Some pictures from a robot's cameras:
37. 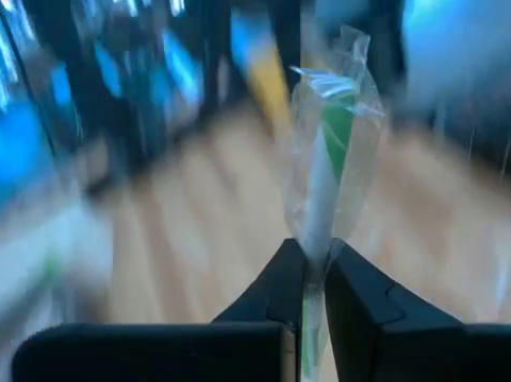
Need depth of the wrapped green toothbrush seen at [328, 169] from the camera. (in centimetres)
8.2cm.
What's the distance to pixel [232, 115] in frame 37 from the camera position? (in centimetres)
65.2cm.
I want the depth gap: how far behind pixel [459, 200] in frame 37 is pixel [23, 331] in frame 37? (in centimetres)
8.8cm.
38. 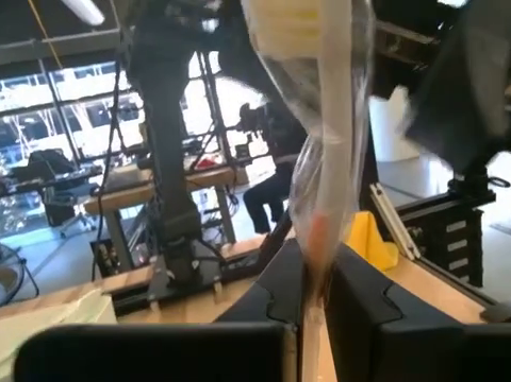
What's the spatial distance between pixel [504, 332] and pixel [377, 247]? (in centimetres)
54.1cm.
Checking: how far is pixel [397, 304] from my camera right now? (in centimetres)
6.2cm.
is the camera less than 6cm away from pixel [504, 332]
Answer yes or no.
Yes.
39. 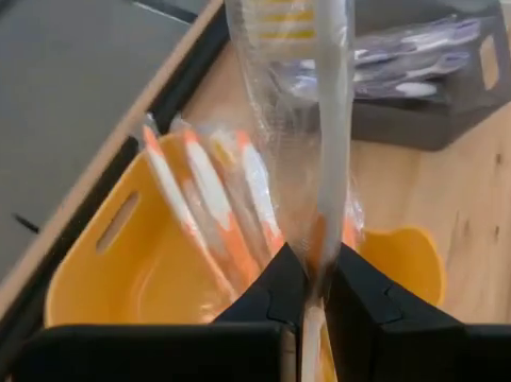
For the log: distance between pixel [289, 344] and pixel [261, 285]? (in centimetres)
3.6cm.
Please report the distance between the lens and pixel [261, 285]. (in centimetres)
7.2cm.
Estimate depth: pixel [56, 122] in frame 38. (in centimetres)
377.7cm.
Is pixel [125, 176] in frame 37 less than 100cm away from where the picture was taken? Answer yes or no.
Yes.
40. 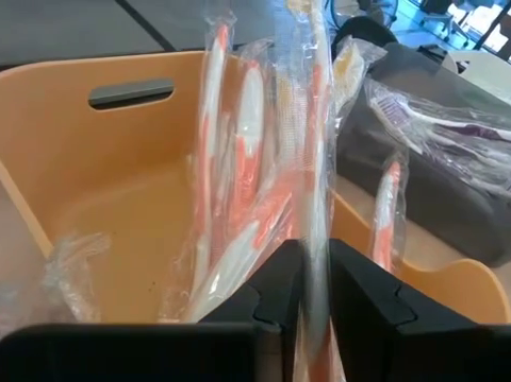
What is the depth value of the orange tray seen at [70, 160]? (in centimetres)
17.6cm.
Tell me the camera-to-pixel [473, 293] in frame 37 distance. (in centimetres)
28.8cm.
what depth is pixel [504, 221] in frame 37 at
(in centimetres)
31.3cm.
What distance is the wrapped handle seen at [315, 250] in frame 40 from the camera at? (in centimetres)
9.9cm.
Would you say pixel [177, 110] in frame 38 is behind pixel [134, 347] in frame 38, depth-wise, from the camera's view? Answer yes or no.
Yes.
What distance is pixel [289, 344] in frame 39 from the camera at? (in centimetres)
3.6cm.
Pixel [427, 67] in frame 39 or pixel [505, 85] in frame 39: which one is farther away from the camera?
Pixel [427, 67] in frame 39.
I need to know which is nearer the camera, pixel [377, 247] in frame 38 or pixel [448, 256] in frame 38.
Pixel [377, 247] in frame 38.
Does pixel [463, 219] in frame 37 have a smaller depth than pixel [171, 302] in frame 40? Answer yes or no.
No.
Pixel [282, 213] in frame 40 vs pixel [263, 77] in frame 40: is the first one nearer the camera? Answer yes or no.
Yes.
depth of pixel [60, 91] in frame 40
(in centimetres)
15.5cm.
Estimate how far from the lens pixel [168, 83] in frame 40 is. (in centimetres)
18.9cm.
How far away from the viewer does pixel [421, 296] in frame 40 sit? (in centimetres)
6.6cm.
